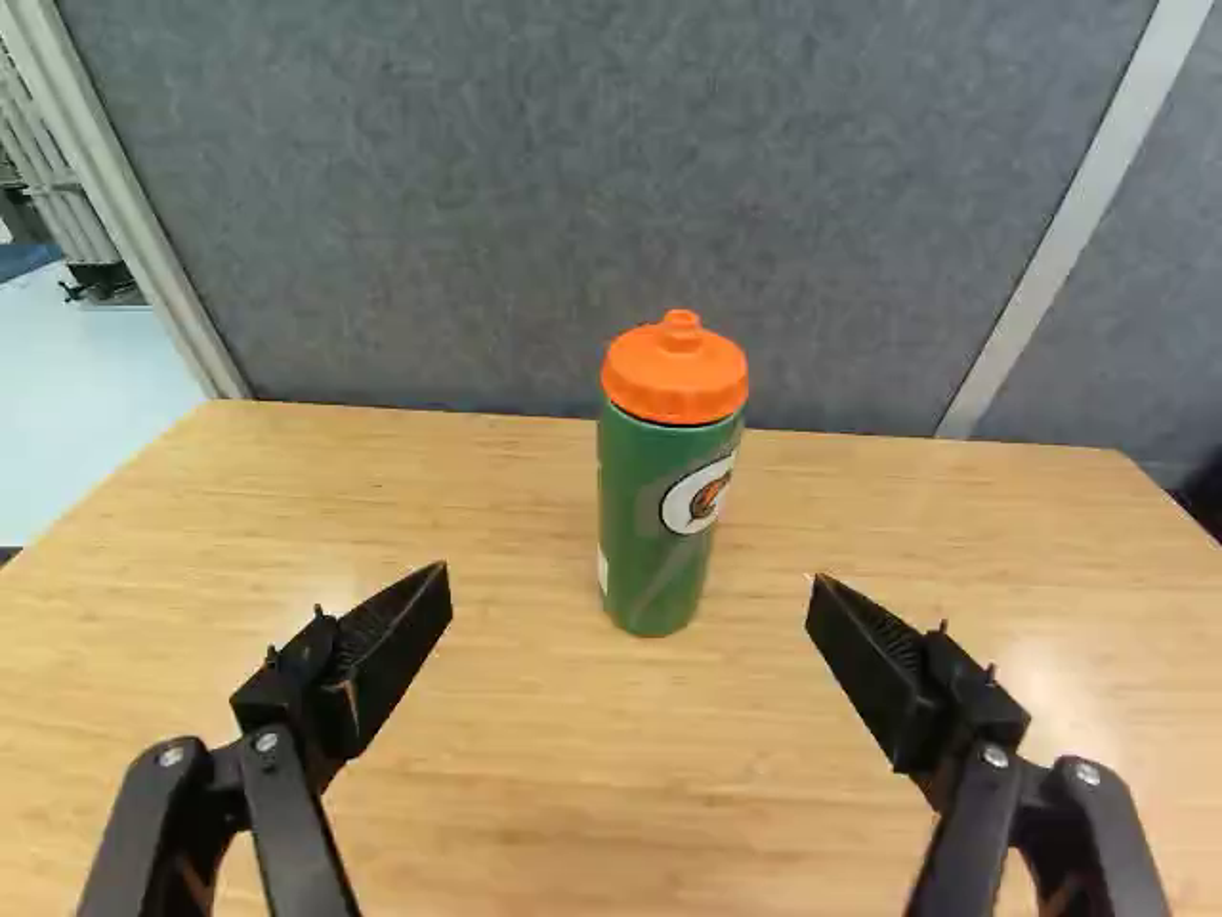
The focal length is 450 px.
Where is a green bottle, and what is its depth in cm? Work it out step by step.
Location: (655, 516)
Edges: (598, 471), (732, 476)
Size in the image = sqrt((732 - 598)^2 + (476 - 471)^2) = 134 px
Real size ≈ 6.9 cm
Distance = focal length * real size / size in the image = 450 * 6.9 / 134 = 23.2 cm
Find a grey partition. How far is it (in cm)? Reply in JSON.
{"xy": [457, 209], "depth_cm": 40.3}
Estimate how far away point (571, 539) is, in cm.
38.2
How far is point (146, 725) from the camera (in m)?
0.26
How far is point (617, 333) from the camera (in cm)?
47.5
